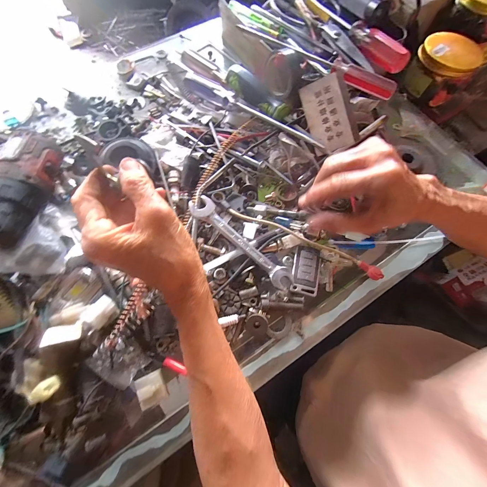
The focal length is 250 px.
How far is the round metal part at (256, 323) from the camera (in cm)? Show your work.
Opposite edges: (256, 312), (256, 337)
Physical span across the view ~ 2.7 cm
Span in pixels = 337 - 312 = 25 px
Distance from the camera = focal length * physical span / span in pixels = 250 * 2.7 / 25 = 27.0 cm
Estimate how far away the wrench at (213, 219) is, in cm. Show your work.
Opposite edges: (192, 200), (289, 288)
Physical span across the view ~ 15.3 cm
Span in pixels = sqrt((289 - 192)**2 + (288 - 200)**2) = 131 px
Distance from the camera = focal length * physical span / span in pixels = 250 * 15.3 / 131 = 29.2 cm
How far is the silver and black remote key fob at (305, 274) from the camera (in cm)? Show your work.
Opposite edges: (307, 246), (303, 295)
Physical span across the view ~ 5.7 cm
Span in pixels = sqrt((307 - 303)**2 + (295 - 246)**2) = 49 px
Distance from the camera = focal length * physical span / span in pixels = 250 * 5.7 / 49 = 29.1 cm
